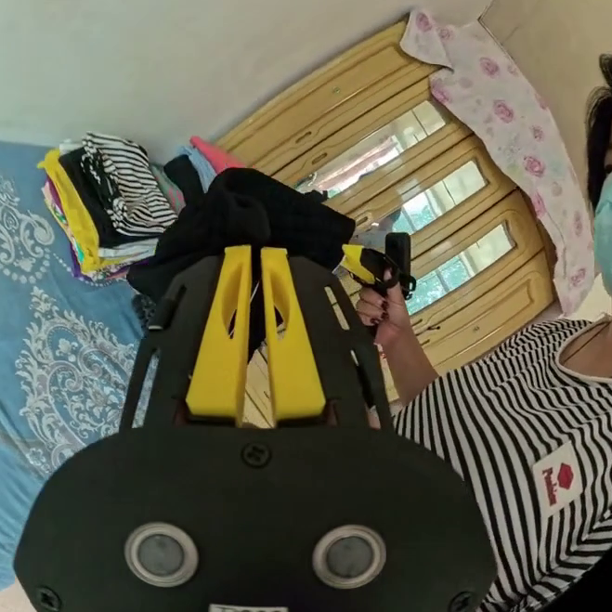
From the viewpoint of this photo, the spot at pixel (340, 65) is 1.29 m away.
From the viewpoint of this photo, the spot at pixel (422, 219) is 1.63 m away.
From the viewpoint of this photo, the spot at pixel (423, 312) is 1.79 m away.
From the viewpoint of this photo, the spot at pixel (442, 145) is 1.42 m away.
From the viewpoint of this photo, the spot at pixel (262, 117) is 1.50 m away.
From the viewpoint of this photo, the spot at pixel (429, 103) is 1.31 m away.
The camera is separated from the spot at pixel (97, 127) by 0.77 m.
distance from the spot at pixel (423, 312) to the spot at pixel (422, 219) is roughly 0.63 m
